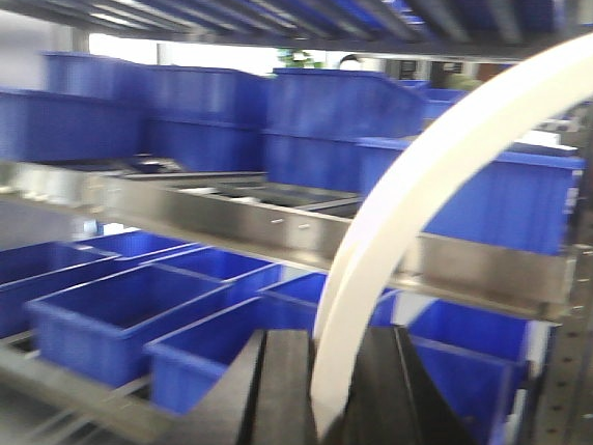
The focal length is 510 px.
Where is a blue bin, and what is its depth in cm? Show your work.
Pixel: (45, 126)
Edges: (69, 158), (72, 95)
Size in the image = √((72 − 69)² + (158 − 95)²) = 63 px
Actual size ≈ 16.7 cm
Distance from the camera = focal length × actual size / size in the image = 510 × 16.7 / 63 = 135.2 cm
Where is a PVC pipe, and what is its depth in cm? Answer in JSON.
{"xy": [586, 65], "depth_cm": 7.8}
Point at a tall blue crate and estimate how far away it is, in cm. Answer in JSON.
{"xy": [213, 259], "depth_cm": 219.4}
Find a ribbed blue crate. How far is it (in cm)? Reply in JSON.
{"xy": [93, 327], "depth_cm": 133.9}
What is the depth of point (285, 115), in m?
1.499
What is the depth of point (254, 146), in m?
1.720
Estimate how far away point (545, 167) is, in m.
0.811
